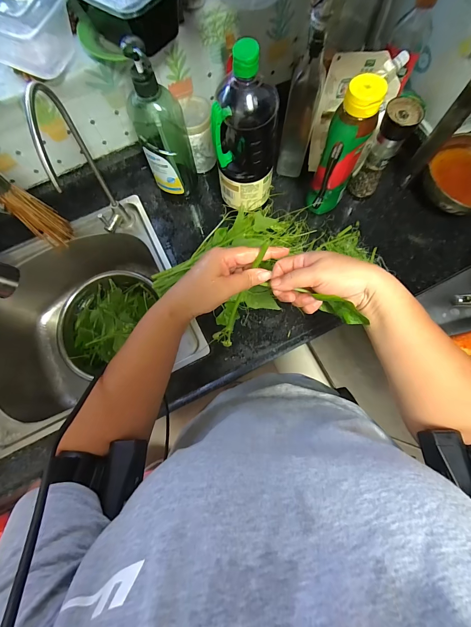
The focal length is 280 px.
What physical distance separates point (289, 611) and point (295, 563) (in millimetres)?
20

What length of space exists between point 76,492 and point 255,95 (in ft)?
1.73

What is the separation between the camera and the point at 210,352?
54.7 centimetres

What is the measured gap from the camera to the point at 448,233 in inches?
23.56

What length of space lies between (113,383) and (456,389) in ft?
1.11

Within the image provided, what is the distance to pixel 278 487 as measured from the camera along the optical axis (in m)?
0.19

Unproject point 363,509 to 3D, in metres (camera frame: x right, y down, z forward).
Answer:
(0.080, 0.122, 0.175)

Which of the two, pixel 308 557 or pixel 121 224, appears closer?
pixel 308 557

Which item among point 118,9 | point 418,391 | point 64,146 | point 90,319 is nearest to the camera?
point 418,391

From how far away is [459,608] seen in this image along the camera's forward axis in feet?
0.43

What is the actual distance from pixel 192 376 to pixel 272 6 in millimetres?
691

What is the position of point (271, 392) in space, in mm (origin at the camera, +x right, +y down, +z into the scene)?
(47, 105, 370)

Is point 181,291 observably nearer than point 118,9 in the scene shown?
Yes

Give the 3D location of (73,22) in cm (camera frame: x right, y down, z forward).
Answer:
(-26.7, -47.9, 46.0)

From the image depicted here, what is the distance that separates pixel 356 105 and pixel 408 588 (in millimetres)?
517

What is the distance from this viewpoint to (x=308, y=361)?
1.28m

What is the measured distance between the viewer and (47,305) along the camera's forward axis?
76.3cm

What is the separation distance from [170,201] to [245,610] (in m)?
0.66

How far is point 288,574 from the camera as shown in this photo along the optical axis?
5.97 inches

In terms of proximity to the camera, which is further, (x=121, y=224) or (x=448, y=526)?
(x=121, y=224)

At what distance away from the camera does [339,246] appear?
0.58 meters

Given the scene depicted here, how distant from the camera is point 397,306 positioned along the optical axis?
28.9 centimetres

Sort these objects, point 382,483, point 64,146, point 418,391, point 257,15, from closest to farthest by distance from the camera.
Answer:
point 382,483 < point 418,391 < point 257,15 < point 64,146
